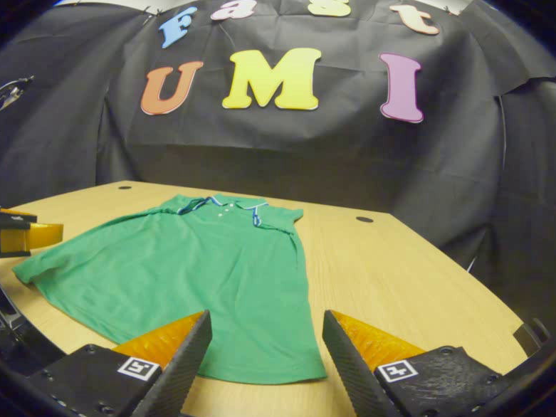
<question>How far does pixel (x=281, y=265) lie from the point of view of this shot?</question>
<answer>12.6 inches</answer>
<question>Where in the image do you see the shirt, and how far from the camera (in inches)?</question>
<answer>(x=184, y=281), 9.6 inches</answer>
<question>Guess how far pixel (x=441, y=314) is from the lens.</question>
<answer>7.9 inches</answer>
